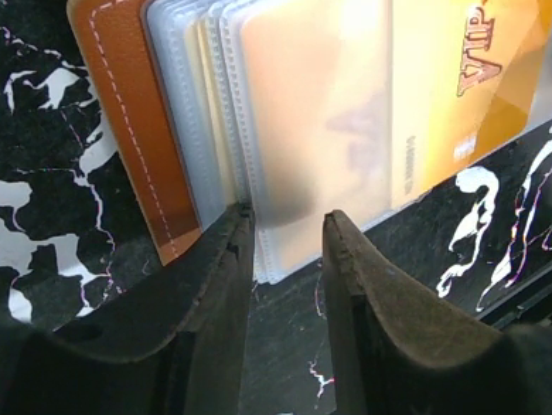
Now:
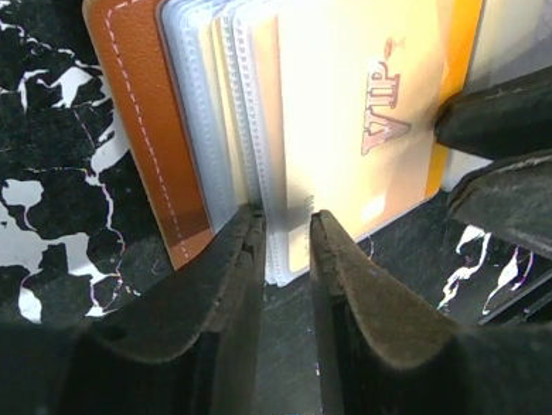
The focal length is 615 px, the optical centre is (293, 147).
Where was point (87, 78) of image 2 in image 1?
[74, 79]
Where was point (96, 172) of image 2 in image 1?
[85, 172]
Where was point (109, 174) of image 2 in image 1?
[98, 175]
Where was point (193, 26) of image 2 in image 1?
[178, 26]
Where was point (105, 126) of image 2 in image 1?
[93, 127]
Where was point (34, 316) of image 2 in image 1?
[25, 317]
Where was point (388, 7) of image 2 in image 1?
[375, 6]
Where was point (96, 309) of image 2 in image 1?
[87, 309]
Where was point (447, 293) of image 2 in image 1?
[441, 291]
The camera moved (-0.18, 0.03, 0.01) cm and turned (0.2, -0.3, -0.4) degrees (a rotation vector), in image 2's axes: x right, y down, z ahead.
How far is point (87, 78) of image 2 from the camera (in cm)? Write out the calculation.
Match in image 1: (74, 79)
Lens distortion: small
Corrected for the turn = (74, 79) rotated by (-0.2, 0.3, 0.4) degrees = (78, 80)
Disparity in x = 78 - 87 = -9 px, too small to triangulate
Estimated depth ~ 11.7 cm
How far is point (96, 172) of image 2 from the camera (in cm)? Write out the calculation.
Match in image 1: (85, 172)
Lens distortion: small
Corrected for the turn = (85, 172) rotated by (-0.2, 0.3, 0.4) degrees = (88, 173)
Disparity in x = 88 - 96 = -8 px, too small to triangulate
Estimated depth ~ 13.0 cm
